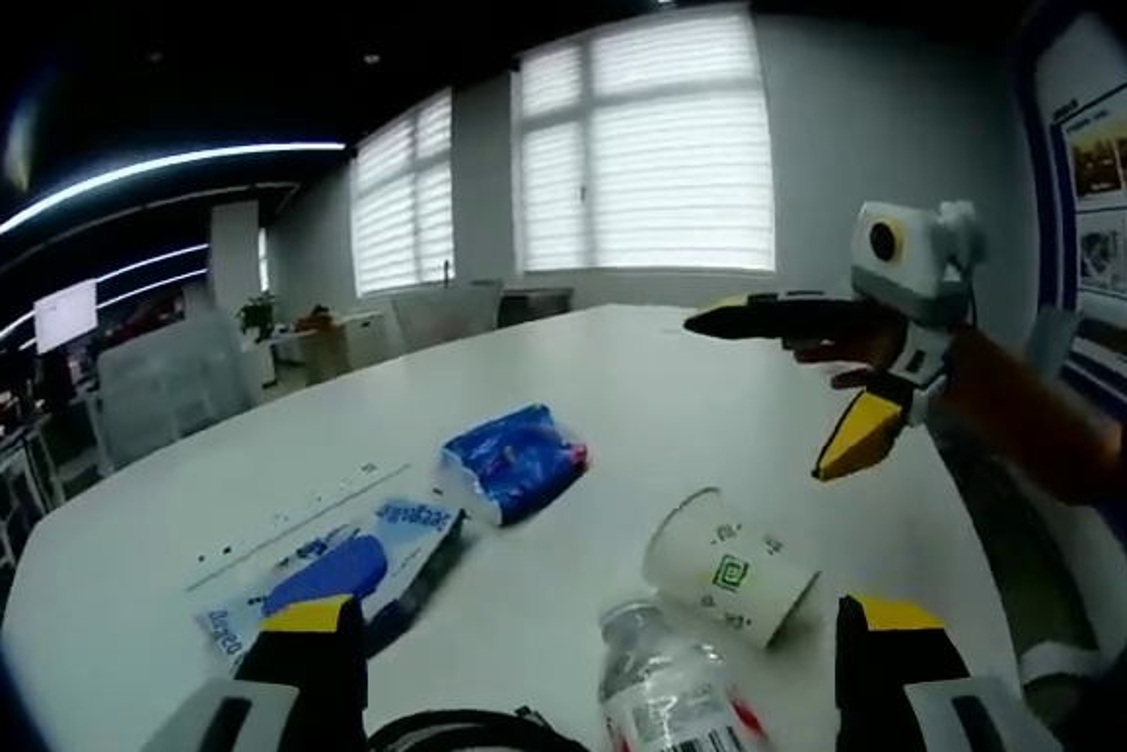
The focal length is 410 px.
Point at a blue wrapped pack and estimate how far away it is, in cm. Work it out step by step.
Location: (505, 458)
Opposite edges: (489, 421), (534, 512)
Size in pixels = sqrt((534 - 489)^2 + (512 - 421)^2) = 102 px
True size: about 8.7 cm
Distance = focal length * true size / size in pixels = 410 * 8.7 / 102 = 35.0 cm
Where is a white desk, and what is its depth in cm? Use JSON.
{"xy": [637, 384], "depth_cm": 65.4}
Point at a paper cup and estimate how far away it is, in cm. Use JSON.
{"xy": [730, 571], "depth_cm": 18.0}
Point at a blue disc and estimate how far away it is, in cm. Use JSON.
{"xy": [326, 571], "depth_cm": 21.8}
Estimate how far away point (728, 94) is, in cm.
170.8
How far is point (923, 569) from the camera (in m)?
0.216
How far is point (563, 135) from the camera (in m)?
2.215
